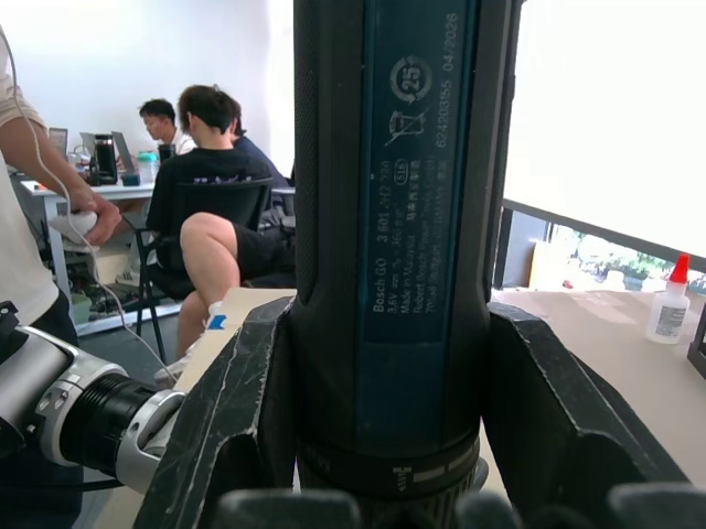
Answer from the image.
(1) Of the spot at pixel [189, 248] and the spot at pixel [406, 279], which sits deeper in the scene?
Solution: spot at pixel [189, 248]
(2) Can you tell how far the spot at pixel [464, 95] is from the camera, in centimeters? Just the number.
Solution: 6.0
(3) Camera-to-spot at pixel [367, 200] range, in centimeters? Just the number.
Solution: 6.3
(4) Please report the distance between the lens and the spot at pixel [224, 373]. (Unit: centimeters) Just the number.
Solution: 6.5
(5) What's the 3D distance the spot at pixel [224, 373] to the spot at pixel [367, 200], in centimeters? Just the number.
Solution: 3.4
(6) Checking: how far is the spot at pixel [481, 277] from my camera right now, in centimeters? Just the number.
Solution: 7.0
